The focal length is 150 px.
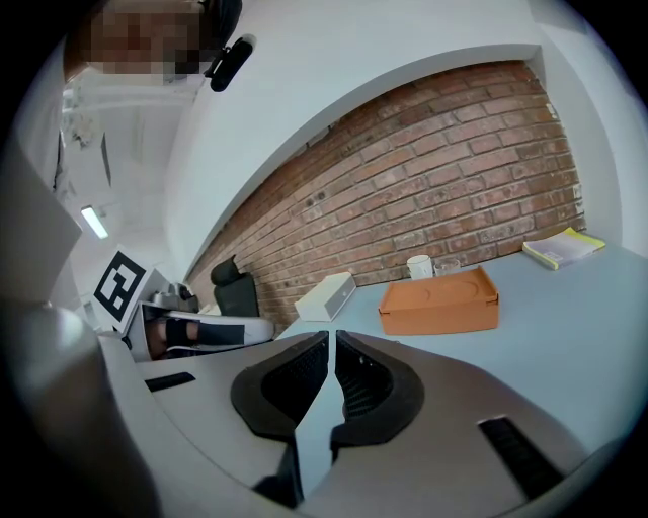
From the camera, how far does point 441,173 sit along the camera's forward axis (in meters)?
0.40

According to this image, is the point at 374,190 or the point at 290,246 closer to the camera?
the point at 374,190

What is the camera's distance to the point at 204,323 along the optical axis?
10.4 cm

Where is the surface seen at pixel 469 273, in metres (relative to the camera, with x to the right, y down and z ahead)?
(0.335, 0.035, 0.293)

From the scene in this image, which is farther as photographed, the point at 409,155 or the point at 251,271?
the point at 251,271

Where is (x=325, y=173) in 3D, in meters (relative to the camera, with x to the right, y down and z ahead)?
(-0.017, -0.361, 0.596)

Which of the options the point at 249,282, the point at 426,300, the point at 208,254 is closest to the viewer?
the point at 426,300

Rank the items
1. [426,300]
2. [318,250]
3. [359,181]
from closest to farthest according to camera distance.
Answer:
[426,300] < [359,181] < [318,250]

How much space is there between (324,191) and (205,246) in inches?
57.40

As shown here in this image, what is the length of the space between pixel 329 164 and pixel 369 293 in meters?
0.55

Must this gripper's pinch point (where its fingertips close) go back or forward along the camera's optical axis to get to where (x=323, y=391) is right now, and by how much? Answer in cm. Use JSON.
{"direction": "forward", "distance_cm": 14.4}

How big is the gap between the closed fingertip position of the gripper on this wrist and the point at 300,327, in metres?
0.48

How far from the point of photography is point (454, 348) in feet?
0.71

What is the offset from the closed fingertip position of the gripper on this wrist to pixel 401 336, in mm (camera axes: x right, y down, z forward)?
(172, 125, 206)

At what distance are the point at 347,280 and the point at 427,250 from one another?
0.34 m

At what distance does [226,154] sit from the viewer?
662mm

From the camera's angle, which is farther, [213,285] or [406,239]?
[213,285]

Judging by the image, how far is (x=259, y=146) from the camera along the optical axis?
0.54m

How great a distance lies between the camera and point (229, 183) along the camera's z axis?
2.357 ft

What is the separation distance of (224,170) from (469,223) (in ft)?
3.88

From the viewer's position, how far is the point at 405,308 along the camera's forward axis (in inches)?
11.59

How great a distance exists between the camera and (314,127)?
1.522 feet

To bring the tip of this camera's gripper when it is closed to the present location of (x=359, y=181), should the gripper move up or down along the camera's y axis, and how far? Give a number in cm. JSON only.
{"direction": "up", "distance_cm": 35.0}

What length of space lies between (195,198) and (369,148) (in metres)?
1.40

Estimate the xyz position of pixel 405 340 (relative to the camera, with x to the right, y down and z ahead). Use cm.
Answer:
(16.7, 18.0, 29.6)

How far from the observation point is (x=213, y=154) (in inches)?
28.49

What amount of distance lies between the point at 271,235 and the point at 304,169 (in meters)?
0.42
